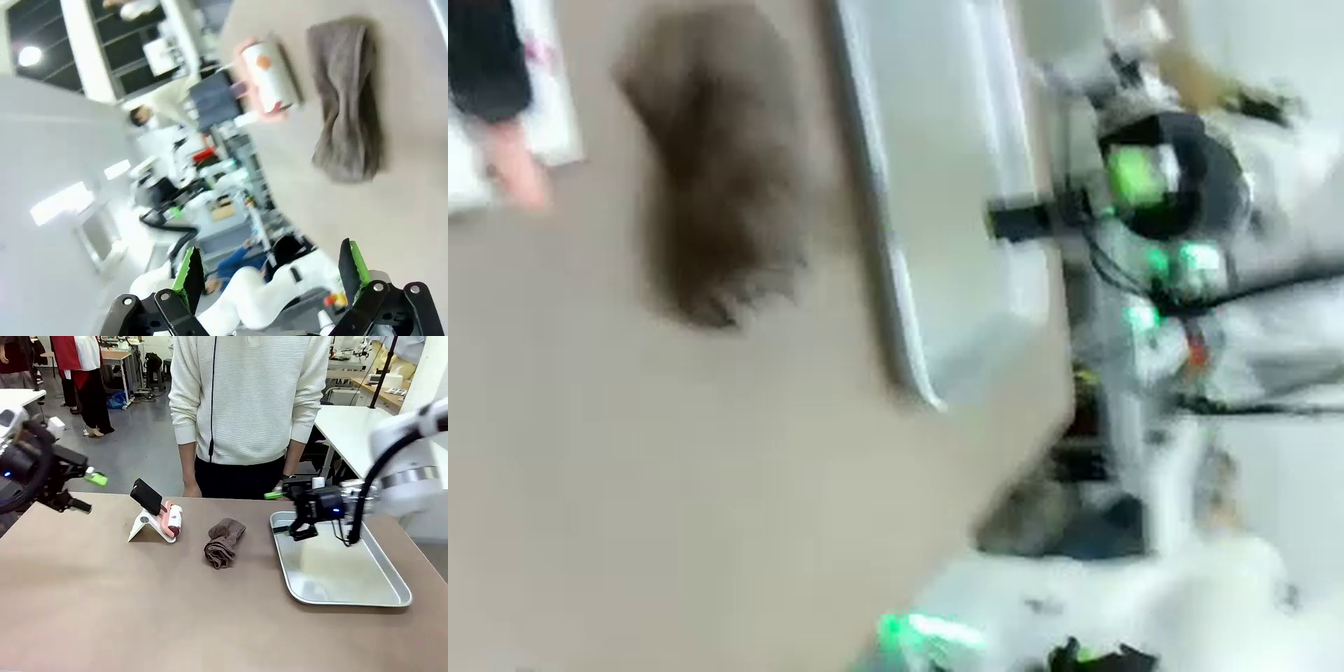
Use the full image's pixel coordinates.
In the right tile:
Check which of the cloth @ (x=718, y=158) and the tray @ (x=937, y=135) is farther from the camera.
tray
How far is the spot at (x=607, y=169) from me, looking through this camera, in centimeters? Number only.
40.2
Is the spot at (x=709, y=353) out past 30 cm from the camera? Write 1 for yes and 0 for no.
1
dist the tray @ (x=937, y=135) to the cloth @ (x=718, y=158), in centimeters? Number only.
32.2
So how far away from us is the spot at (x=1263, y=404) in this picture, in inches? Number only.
98.6
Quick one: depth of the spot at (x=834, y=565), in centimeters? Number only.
56.1
